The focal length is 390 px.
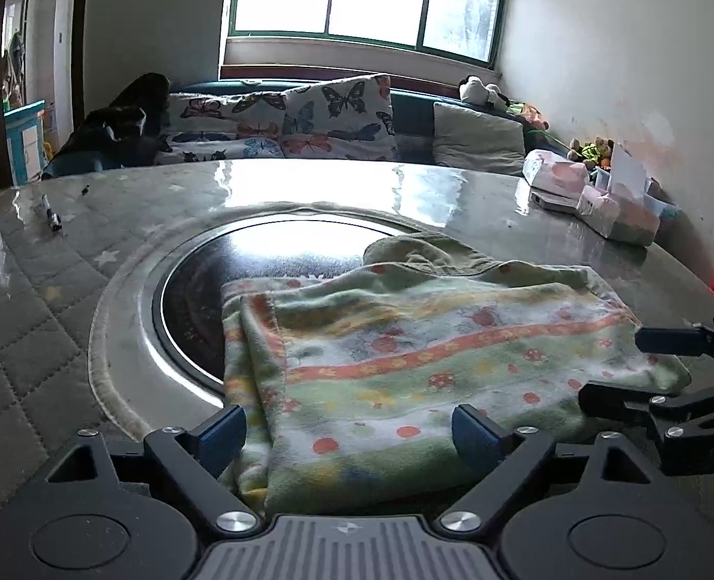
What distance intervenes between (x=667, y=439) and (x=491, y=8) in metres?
3.50

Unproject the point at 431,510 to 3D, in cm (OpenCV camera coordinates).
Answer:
(3.1, 9.1, 13.8)

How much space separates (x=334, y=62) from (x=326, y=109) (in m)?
0.89

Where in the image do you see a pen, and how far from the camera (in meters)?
[49,213], 0.327 meters

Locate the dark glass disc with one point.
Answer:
[264, 260]

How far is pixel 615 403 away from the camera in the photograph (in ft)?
0.50

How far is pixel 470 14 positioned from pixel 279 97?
1992 millimetres

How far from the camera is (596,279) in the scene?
12.11 inches

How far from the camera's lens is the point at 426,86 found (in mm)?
2249

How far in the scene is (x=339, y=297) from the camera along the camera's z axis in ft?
0.78

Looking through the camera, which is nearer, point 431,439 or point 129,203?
point 431,439

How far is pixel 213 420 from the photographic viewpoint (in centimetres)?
11.5

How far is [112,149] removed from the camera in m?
1.15

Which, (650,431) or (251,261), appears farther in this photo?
(251,261)

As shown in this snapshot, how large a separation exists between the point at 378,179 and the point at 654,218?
0.45 meters

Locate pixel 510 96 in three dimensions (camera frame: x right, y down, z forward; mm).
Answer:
(1201, -1538, 2584)

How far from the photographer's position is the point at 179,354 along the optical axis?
0.21 m

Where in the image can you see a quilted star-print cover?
(10, 327)

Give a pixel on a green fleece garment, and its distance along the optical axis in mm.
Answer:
[425, 363], 197 mm

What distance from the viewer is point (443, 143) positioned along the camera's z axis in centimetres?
200.8

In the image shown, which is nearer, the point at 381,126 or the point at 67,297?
the point at 67,297
